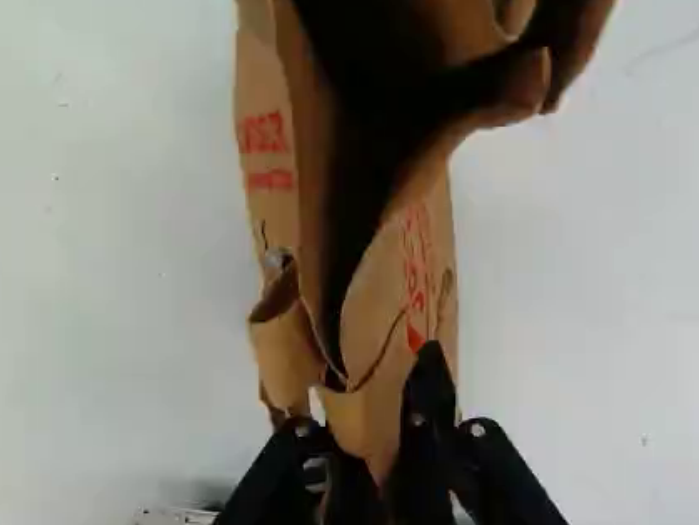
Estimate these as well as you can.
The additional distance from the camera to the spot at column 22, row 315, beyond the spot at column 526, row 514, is 408 mm.
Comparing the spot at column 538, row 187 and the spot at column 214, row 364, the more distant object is the spot at column 214, row 364.
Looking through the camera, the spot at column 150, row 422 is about 543 mm away.
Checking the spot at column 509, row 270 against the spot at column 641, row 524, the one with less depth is the spot at column 509, row 270.
